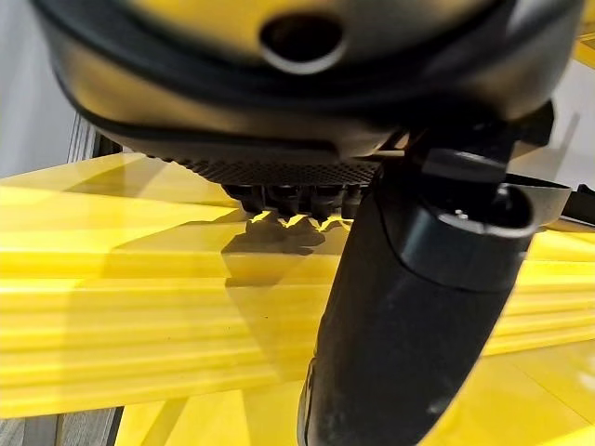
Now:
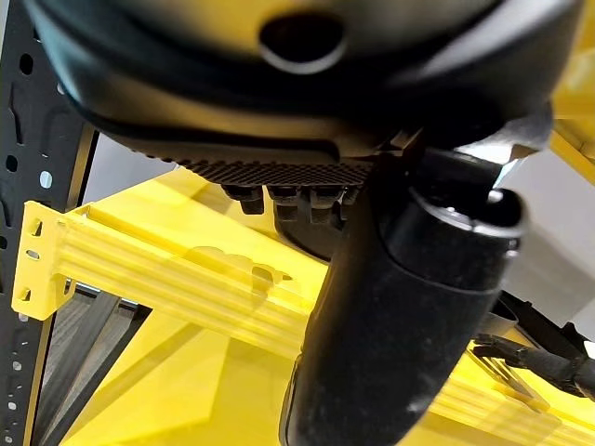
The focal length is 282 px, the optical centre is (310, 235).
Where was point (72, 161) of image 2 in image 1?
out of view
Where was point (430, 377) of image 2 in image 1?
on the gripper
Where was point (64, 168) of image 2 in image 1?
out of view
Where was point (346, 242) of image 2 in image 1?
on the gripper
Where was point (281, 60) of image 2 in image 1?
on the gripper
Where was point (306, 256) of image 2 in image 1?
hidden
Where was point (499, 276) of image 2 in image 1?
on the gripper
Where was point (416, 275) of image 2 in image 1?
on the gripper
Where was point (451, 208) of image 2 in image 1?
moved
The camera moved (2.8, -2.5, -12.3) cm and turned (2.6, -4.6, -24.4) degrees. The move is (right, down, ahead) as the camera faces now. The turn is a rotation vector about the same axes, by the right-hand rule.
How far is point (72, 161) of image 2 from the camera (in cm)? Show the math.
Match in image 1: out of view, so can't triangulate
Depth by eye ≈ 19.1 cm
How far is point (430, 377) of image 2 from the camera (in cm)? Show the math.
Match in image 1: it moves with the camera, so can't triangulate
Depth by eye ≈ 7.1 cm
